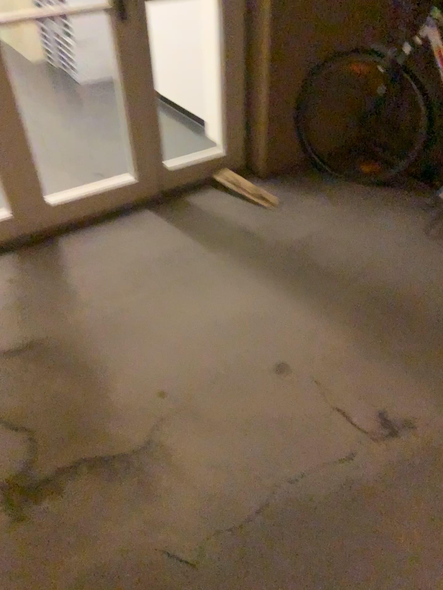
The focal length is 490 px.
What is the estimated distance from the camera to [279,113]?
102 inches

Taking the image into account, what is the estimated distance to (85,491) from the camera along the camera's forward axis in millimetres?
1394

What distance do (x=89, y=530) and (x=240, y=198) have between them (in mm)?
1741

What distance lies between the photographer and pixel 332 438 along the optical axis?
4.91 ft

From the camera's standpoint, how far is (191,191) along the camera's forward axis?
2664 millimetres

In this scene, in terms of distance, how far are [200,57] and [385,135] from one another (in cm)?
130

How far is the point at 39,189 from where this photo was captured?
2258mm

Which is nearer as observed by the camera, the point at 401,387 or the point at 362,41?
the point at 401,387

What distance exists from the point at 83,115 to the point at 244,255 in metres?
1.90

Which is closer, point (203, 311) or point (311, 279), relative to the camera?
point (203, 311)

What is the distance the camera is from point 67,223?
235 centimetres

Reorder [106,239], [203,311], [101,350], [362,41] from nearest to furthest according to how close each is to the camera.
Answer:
1. [101,350]
2. [203,311]
3. [106,239]
4. [362,41]

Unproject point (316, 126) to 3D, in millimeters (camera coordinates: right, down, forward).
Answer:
(515, -874, 2646)

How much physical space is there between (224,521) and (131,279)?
1072 millimetres

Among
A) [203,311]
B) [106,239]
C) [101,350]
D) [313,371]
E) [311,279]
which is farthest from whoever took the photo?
[106,239]

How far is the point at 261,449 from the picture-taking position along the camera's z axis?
4.86ft

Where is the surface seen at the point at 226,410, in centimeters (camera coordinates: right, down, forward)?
(2, 39, 159)

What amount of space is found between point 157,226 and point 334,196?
97cm

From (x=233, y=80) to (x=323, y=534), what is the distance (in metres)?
2.39

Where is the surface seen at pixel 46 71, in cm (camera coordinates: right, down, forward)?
(-144, -180, 405)

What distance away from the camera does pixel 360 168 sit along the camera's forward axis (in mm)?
2645

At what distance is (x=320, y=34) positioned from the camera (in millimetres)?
2447

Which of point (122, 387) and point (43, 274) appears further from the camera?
point (43, 274)
